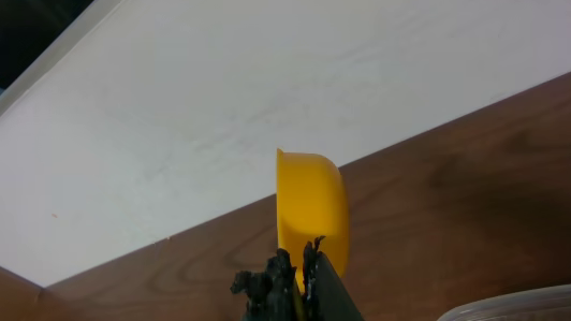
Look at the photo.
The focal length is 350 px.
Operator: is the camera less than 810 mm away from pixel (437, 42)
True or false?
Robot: True.
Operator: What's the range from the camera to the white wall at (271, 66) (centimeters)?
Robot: Around 44.7 cm.
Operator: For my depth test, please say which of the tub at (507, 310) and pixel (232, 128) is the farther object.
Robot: Pixel (232, 128).
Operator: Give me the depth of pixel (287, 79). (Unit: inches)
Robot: Around 18.0 in.
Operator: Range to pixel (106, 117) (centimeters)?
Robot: Around 53.1 cm.
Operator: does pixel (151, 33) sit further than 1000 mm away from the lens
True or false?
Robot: False.
